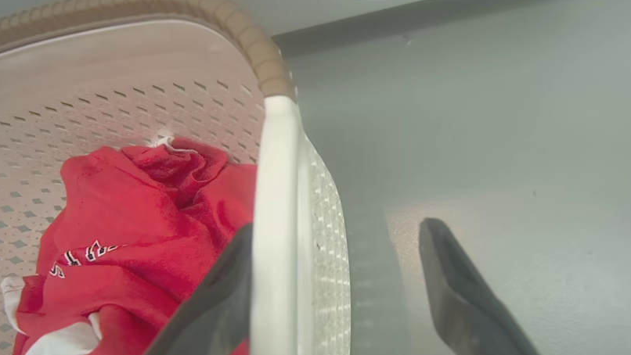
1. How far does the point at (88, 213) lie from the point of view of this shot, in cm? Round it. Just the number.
23
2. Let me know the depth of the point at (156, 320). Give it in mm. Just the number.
191
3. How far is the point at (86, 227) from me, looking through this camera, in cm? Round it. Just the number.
23
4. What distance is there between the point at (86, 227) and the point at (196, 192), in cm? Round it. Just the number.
6
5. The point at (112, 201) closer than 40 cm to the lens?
Yes
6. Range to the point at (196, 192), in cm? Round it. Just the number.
24
